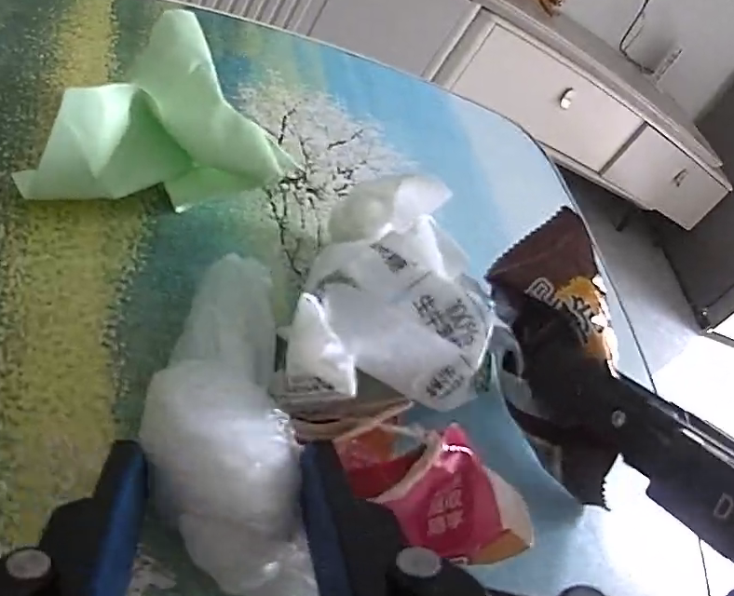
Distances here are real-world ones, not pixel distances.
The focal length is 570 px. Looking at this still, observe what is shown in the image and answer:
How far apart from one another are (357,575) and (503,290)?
0.434 feet

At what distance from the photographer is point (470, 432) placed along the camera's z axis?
0.190m

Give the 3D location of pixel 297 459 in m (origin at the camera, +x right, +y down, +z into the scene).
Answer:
(-0.013, 0.033, 0.114)

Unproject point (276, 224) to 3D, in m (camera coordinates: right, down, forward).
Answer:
(-0.031, -0.026, 0.197)

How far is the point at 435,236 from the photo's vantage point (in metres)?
0.154

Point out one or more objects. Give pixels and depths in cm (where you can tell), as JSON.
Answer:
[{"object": "small pink-and-red wrapper", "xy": [447, 499], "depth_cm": 12.5}, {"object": "crumpled green paper sheet", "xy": [149, 127], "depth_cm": 15.0}, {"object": "clear crumpled plastic bag", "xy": [224, 434]}]

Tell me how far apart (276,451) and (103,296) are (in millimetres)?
72

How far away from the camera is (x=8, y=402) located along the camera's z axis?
0.115m

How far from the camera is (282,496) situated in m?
0.108

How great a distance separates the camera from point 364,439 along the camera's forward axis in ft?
0.423

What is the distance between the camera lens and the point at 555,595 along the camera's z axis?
0.171 m

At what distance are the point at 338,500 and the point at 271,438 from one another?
2.1 cm

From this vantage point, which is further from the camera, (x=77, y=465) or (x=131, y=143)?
(x=131, y=143)

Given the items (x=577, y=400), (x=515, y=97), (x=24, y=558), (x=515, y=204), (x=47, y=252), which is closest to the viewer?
(x=24, y=558)

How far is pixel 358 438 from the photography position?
0.129 metres

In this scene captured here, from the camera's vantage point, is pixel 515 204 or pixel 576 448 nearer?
pixel 576 448

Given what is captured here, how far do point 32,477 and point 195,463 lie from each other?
0.141 ft

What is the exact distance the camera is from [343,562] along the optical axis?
0.083m
